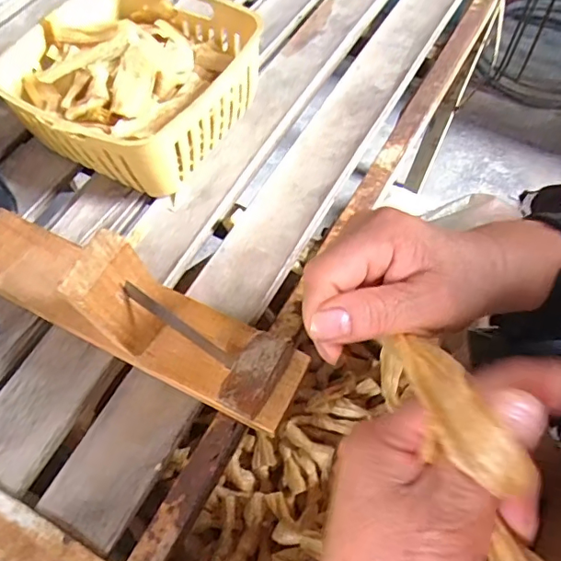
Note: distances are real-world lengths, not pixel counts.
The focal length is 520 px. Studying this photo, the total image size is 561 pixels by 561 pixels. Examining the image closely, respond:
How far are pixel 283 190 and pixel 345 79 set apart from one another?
0.498 ft

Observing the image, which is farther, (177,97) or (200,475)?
(177,97)

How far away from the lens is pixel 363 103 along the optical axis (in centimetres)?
50.7

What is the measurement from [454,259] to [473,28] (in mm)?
452

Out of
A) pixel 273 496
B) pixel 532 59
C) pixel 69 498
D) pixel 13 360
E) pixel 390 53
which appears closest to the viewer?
pixel 69 498

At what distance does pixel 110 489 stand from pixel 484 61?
3.753 feet

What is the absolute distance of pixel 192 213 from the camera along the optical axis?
440mm

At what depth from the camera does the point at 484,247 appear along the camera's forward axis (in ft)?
0.88

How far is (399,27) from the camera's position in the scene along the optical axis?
567 mm

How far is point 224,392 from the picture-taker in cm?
33.3

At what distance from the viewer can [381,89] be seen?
0.51m

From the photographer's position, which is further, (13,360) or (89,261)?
(13,360)

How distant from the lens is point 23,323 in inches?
15.35

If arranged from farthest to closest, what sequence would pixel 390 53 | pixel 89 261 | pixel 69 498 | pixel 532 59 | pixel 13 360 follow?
pixel 532 59 → pixel 390 53 → pixel 13 360 → pixel 69 498 → pixel 89 261

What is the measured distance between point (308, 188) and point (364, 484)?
12.00 inches

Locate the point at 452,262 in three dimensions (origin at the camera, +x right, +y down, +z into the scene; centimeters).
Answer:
(8.1, -0.8, 24.5)

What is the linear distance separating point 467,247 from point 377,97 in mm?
299

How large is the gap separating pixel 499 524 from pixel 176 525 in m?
0.21

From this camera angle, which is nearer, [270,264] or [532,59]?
[270,264]

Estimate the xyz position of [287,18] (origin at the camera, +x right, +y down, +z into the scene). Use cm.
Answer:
(0.7, -29.1, 57.7)

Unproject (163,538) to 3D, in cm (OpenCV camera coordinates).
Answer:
(-7.4, 16.2, 32.2)

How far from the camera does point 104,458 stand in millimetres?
343

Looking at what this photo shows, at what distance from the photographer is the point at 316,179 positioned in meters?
0.45
